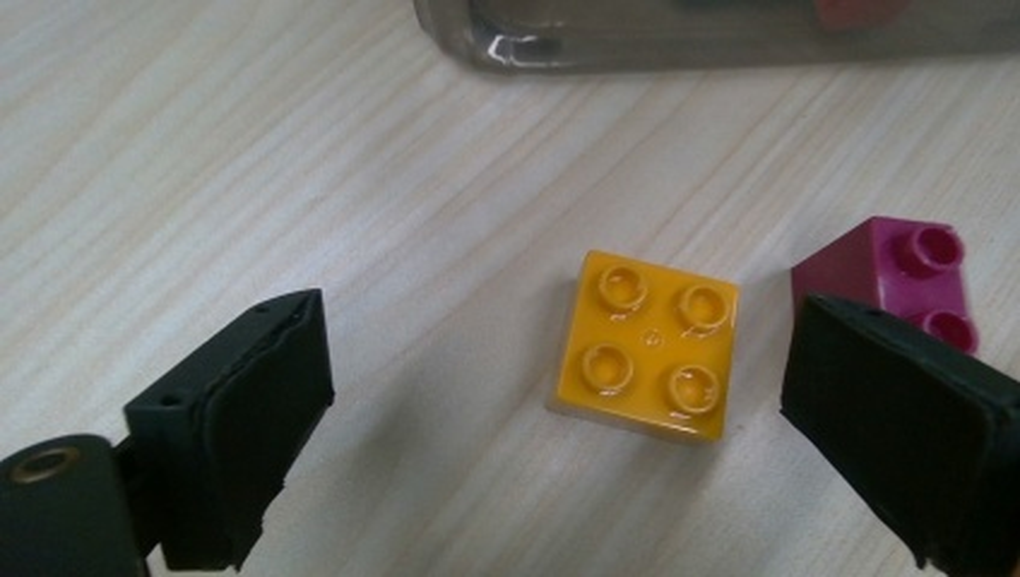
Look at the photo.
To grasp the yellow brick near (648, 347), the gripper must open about 3.2 centimeters.
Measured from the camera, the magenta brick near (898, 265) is 9.6 centimeters away.
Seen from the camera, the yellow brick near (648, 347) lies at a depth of 10.3 centimeters.
